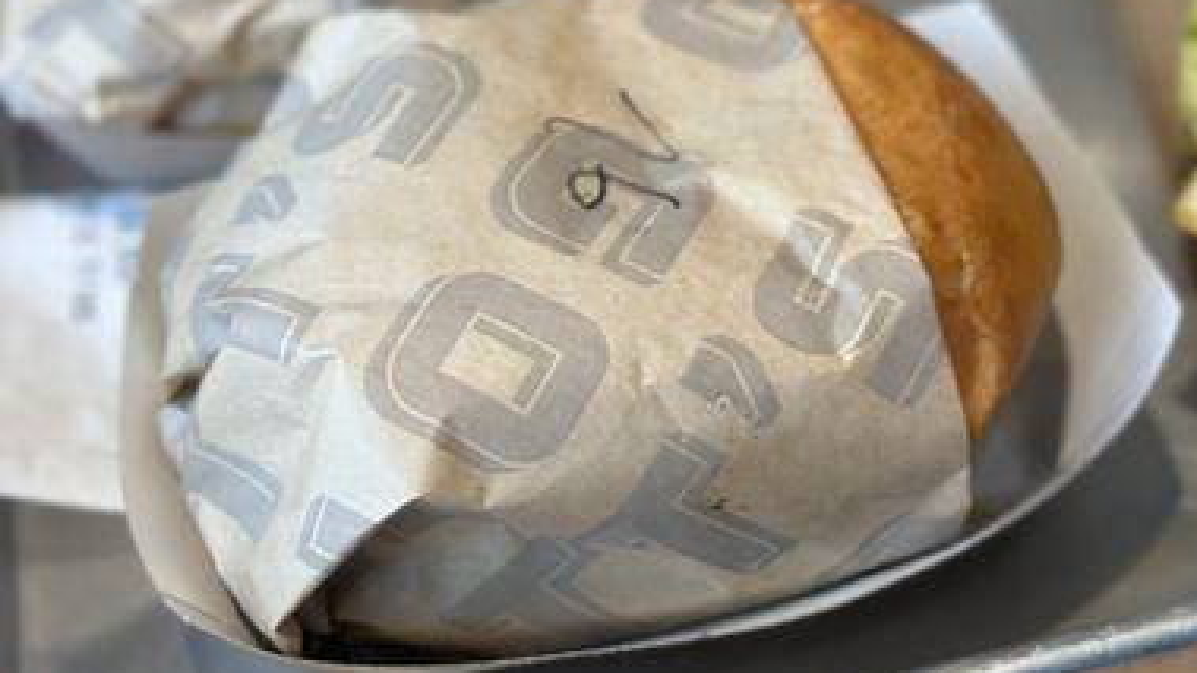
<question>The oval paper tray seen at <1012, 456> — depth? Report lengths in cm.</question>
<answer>38.5</answer>
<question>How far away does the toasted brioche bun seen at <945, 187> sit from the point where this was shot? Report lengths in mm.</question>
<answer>359</answer>
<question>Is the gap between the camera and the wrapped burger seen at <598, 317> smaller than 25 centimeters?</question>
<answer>No.</answer>
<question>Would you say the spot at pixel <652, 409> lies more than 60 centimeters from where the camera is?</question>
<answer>No.</answer>
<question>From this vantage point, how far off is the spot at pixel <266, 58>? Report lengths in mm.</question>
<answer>405</answer>
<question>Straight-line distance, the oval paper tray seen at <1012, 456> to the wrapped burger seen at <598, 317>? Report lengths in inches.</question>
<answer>2.9</answer>
